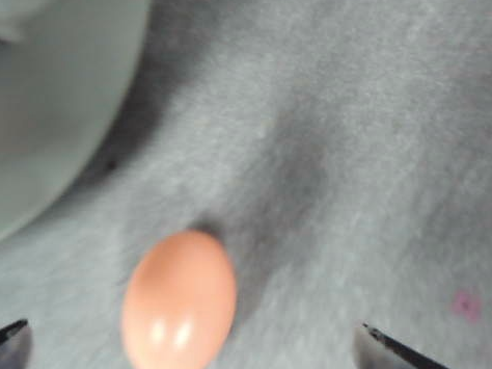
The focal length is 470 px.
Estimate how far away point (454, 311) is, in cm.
18.5
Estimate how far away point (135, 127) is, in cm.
21.3
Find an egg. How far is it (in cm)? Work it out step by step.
Position in the image: (179, 306)
Opposite edges: (125, 295), (231, 322)
Size in the image = √((231 − 125)² + (322 − 295)²) = 109 px
Physical size ≈ 4.2 cm
Distance from the camera = focal length × physical size ÷ size in the image = 470 × 4.2 ÷ 109 = 18.1 cm
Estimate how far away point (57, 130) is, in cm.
16.1
